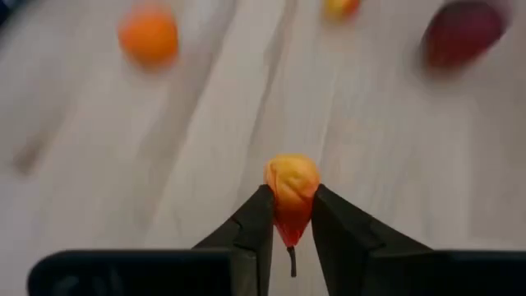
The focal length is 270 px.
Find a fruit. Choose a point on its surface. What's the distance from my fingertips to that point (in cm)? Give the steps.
Where the fingertips would meet: pixel (290, 194), depth ≈ 10.9 cm
Fruit: pixel (149, 40), depth ≈ 18.9 cm
Ahead = object depth − fingertip depth = 18.9 − 10.9 = 8.0 cm
Right of the fingertips ≈ -9.3 cm
Down from the fingertips ≈ -9.6 cm
Straight-line distance = √(ahead² + right² + down²) = √(8.0² + (-9.3)² + (-9.6)²) = 15.6 cm
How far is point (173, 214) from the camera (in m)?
0.168
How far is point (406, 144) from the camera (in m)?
0.179
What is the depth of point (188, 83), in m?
0.205
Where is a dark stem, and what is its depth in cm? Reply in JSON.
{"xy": [292, 272], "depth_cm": 15.0}
